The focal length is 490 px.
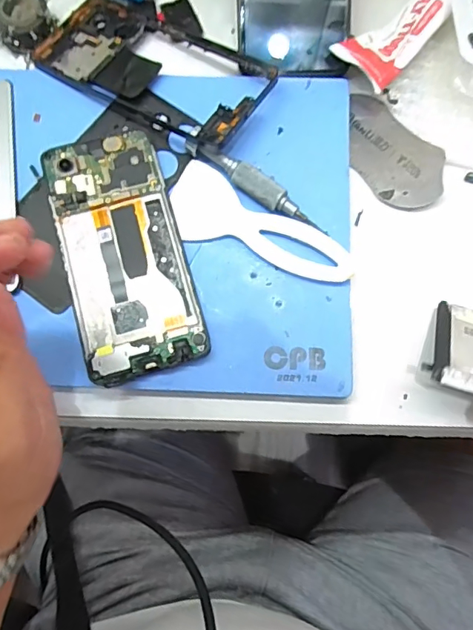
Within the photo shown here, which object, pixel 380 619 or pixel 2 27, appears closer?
pixel 2 27

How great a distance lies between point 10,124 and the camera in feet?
1.107

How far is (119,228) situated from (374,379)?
185 mm

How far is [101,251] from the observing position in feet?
1.009

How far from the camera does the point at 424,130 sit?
0.337 m

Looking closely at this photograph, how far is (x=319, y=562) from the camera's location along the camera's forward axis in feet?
1.389

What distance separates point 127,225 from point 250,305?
0.094 meters

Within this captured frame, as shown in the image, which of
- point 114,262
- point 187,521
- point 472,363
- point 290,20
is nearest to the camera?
point 472,363

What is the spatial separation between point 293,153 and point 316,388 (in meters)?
0.159

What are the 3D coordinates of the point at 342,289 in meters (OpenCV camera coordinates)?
(0.067, -0.016, 0.304)

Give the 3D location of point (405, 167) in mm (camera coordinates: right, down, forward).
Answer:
(115, -100, 331)

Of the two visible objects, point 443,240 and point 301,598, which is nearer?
point 443,240

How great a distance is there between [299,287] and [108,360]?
123 mm

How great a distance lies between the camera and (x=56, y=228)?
0.308 meters

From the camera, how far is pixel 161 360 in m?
0.284

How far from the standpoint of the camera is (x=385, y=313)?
0.308 metres

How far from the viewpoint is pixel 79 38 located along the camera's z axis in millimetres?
360

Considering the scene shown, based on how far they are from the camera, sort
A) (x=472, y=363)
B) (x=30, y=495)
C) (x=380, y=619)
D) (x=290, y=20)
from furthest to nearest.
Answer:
(x=380, y=619), (x=290, y=20), (x=472, y=363), (x=30, y=495)

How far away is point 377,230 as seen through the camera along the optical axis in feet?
1.061

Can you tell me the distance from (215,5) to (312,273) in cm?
23.0

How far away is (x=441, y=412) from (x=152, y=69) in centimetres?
29.8

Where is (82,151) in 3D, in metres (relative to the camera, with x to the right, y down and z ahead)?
(-0.100, -0.106, 0.322)
